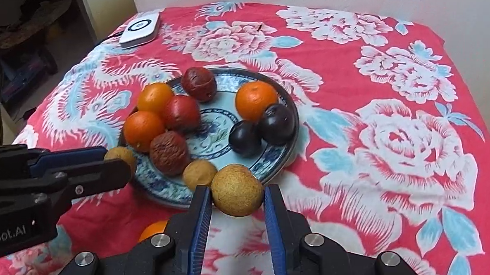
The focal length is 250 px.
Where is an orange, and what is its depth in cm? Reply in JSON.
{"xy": [255, 96], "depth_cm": 19.0}
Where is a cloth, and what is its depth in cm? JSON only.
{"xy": [395, 165], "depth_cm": 16.5}
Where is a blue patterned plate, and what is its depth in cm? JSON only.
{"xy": [209, 142], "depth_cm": 20.1}
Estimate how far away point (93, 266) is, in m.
0.063
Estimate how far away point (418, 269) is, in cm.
11.1
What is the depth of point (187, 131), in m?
0.198
